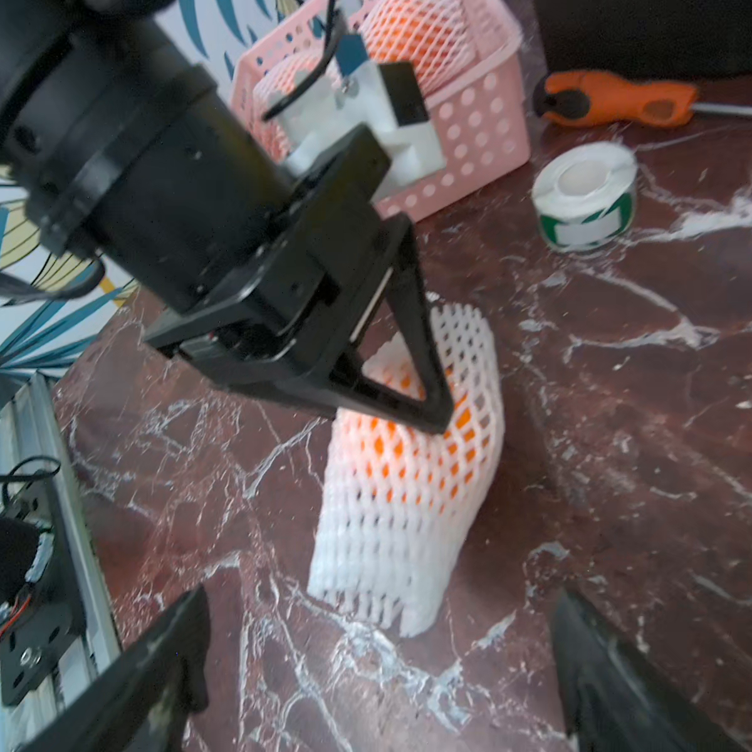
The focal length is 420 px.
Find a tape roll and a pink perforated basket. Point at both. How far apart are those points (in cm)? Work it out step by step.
Tape roll: pixel (584, 192), depth ≈ 24.3 cm
Pink perforated basket: pixel (475, 108), depth ≈ 26.6 cm
Offset across the image ≈ 8.2 cm
Depth offset = 26.6 - 24.3 = 2.3 cm
Distance = √(offset across the image² + depth offset²) = √(8.2² + 2.3²) = 8.5 cm
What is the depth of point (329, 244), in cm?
11.1
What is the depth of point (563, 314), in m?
0.24
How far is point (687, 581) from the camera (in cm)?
16.4
